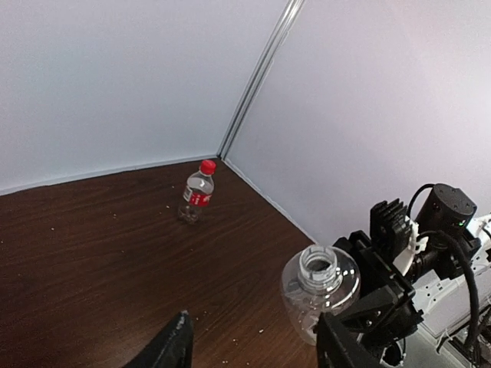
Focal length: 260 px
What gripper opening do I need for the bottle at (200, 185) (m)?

My estimate is 0.058 m.

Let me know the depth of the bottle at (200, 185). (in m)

Roughly 0.541 m from the viewpoint.

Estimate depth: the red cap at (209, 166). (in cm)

Maybe 52.3 cm.

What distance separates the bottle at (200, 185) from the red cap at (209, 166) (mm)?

Approximately 48 mm.

